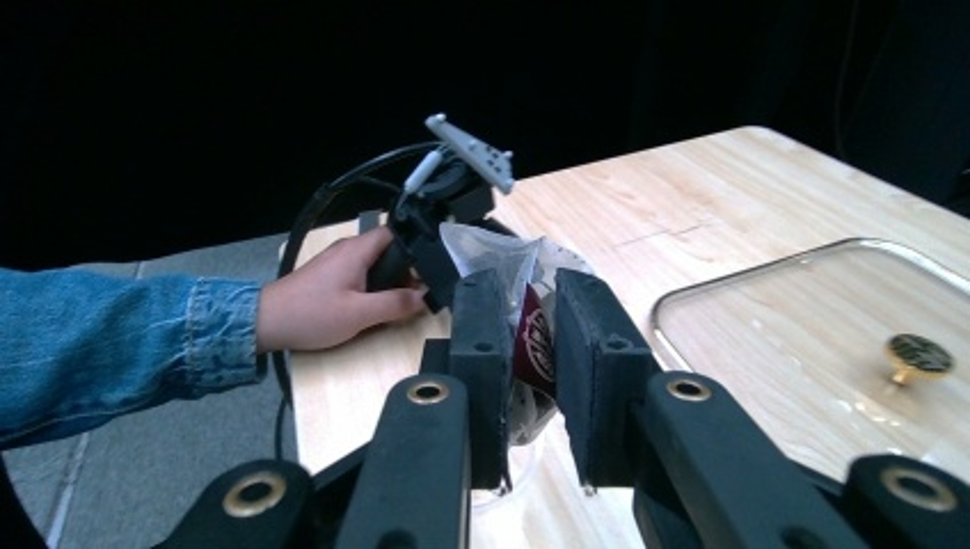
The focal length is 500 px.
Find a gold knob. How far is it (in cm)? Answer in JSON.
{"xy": [920, 360], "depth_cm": 29.7}
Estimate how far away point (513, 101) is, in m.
1.07
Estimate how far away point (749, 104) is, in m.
1.37
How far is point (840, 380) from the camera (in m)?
0.32
